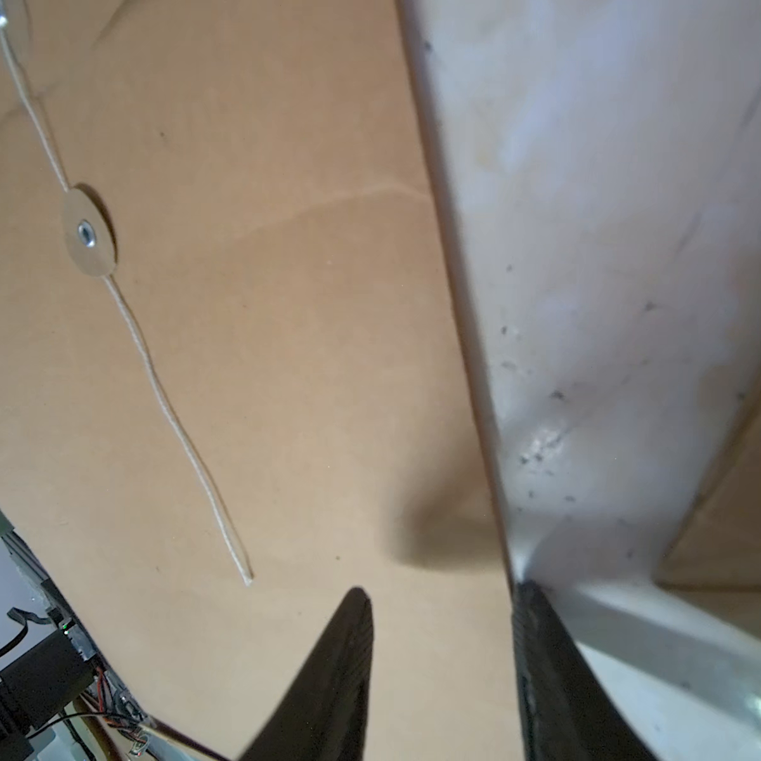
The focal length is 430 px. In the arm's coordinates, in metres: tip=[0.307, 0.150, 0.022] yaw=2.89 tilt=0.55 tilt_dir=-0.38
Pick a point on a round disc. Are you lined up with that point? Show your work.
Round disc: pixel (89, 230)
Where the gripper would land: (463, 578)
Error right in the picture ~ -0.124 m
Error up in the picture ~ 0.067 m
Picture right, in the arm's axes = (cos(yaw), sin(yaw)) = (cos(2.89), sin(2.89)) = (-0.969, 0.249)
Picture up, in the arm's axes = (-sin(yaw), cos(yaw)) = (-0.249, -0.969)
Move = error right * picture right + error up * picture up = -0.124 * (-0.969, 0.249) + 0.067 * (-0.249, -0.969) = (0.103, -0.096) m
Goal = tip + move = (0.307, 0.150) + (0.103, -0.096) = (0.410, 0.054) m
Distance to move = sqrt(0.103**2 + (-0.096)**2) = 0.141 m
Lined up (within 0.02 m)? 0.141 >= 0.02, so no
